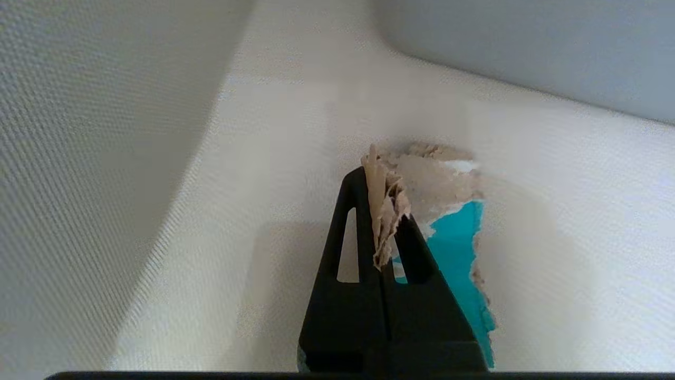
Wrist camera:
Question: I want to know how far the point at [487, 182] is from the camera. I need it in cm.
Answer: about 17.0cm

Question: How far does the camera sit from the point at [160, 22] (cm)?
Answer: about 18.7cm

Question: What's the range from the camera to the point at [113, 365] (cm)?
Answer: about 14.2cm

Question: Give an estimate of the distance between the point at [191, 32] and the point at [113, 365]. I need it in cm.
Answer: about 18.6cm

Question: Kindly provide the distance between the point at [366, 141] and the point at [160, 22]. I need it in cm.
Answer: about 13.2cm

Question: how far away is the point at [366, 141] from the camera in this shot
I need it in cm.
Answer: about 18.2cm

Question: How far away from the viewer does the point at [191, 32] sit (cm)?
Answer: about 21.1cm

